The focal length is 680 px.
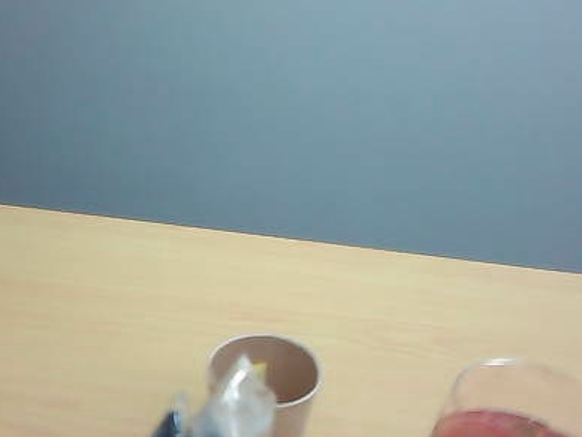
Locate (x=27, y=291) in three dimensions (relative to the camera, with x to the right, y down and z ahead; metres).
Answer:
(-0.261, 0.072, 0.668)

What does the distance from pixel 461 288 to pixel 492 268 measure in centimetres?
7.7

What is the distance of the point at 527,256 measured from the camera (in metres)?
1.622

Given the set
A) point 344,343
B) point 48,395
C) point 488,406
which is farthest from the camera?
point 344,343

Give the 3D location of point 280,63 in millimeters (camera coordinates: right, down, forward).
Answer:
(-22, -332, 1436)

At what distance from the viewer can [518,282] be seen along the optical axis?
813 millimetres

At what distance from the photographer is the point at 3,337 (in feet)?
1.956

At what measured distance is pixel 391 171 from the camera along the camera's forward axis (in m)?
1.527

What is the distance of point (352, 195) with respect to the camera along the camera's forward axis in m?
1.562

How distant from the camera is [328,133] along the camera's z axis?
4.914ft

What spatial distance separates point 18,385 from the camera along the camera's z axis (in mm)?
543

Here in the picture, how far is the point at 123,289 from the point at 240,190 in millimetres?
899

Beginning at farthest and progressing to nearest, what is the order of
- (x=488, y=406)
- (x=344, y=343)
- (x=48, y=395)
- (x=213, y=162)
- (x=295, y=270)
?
(x=213, y=162), (x=295, y=270), (x=344, y=343), (x=48, y=395), (x=488, y=406)

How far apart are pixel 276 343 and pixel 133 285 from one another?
0.885 feet

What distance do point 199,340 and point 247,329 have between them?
5.0 centimetres

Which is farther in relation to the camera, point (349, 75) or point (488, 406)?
point (349, 75)

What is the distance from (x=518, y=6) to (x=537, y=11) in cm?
3.8

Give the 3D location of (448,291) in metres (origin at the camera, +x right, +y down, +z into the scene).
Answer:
(0.174, 0.080, 0.774)

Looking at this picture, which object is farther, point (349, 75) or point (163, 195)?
point (163, 195)

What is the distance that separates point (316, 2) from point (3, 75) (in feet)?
2.371

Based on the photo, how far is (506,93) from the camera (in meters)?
1.428

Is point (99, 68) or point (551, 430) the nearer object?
point (551, 430)

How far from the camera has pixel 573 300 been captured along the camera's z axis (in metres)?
0.790
